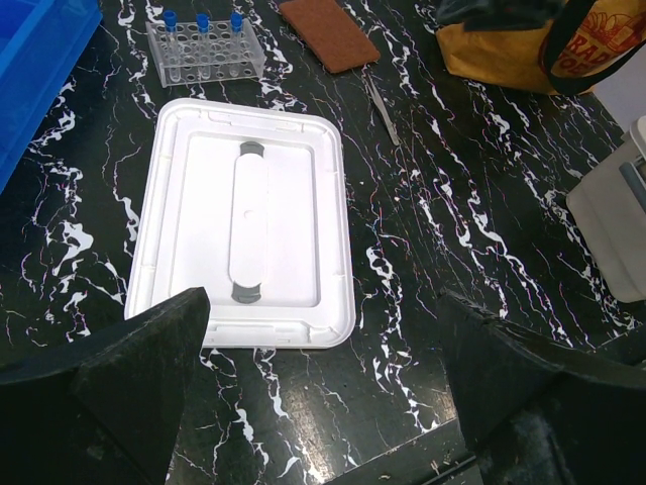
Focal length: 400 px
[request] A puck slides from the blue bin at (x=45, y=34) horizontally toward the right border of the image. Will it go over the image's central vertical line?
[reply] yes
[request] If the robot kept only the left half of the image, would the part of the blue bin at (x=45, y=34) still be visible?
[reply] yes
